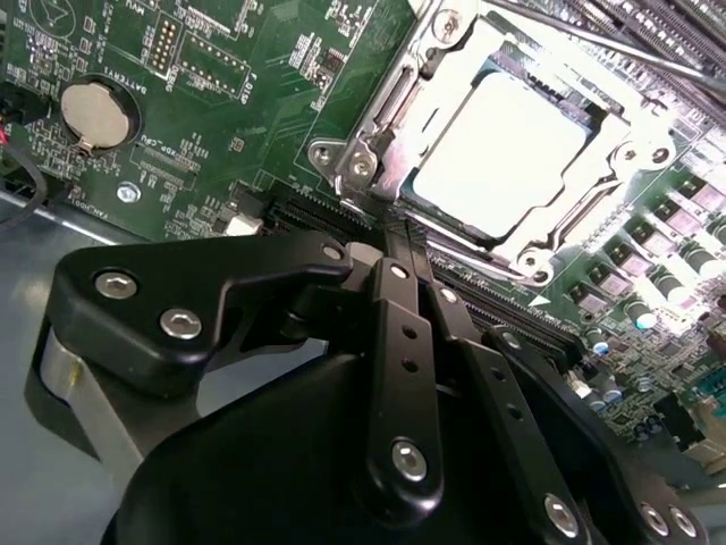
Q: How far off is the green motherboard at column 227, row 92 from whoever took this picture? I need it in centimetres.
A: 13.7 cm.
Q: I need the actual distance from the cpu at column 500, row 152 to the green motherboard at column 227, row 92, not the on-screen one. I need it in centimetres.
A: 8.6 cm.
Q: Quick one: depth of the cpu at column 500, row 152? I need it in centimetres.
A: 13.7 cm.
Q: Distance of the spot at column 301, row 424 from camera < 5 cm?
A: No.
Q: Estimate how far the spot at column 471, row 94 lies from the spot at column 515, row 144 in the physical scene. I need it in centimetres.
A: 2.1 cm.
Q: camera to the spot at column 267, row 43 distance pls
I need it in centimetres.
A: 12.9 cm.
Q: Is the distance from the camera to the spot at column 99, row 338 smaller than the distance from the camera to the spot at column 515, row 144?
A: Yes.
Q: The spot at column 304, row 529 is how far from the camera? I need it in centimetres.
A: 5.6 cm.
